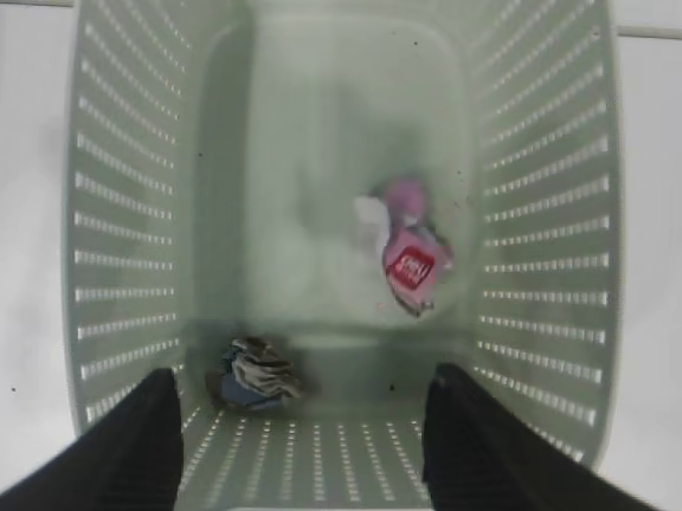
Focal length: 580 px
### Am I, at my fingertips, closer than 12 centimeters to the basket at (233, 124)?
no

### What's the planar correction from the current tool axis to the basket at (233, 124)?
left 2.6 centimeters, up 2.2 centimeters

